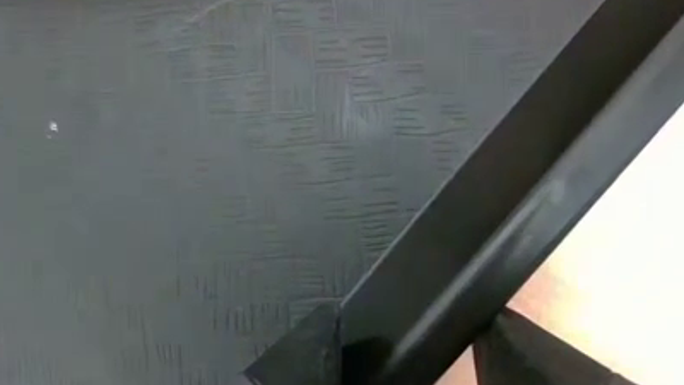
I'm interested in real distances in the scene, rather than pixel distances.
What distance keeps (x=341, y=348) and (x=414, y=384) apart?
0.045 ft

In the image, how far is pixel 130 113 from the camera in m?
0.13

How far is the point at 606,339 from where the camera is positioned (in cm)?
11.3

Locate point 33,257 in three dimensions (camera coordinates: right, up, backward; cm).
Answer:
(-7.5, -1.6, -13.4)

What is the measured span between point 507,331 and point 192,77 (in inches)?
3.56

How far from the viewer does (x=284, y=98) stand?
0.13 meters

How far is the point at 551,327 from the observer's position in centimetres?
11.5

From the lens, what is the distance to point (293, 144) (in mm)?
127

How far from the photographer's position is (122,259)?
0.429 feet

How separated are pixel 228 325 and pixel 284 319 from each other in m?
0.01

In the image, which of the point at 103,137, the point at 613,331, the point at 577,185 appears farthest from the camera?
the point at 103,137

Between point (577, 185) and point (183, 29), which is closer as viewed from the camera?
point (577, 185)

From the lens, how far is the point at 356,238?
12.2 cm

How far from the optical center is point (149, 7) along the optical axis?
134 mm

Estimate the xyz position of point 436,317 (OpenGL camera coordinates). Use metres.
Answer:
(0.015, -0.020, -0.088)

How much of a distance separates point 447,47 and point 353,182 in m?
0.04

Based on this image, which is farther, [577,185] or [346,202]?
[346,202]

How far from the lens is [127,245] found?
0.430 ft

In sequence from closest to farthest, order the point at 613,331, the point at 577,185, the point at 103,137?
the point at 577,185, the point at 613,331, the point at 103,137

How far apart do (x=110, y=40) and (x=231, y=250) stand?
0.06 meters

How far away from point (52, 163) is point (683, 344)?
14.8 centimetres

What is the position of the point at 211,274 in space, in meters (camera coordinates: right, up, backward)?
(-0.030, -0.019, -0.127)
